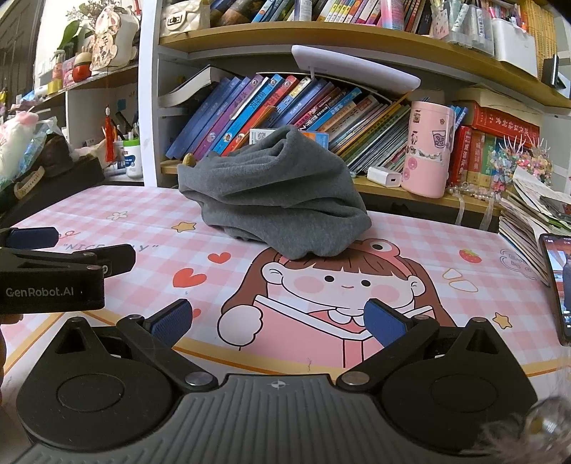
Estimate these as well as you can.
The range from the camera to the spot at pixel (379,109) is 43.9cm.
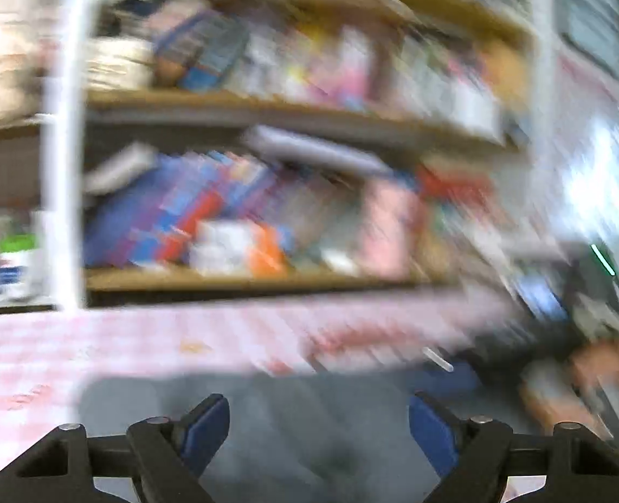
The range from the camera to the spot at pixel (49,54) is 50.5cm.
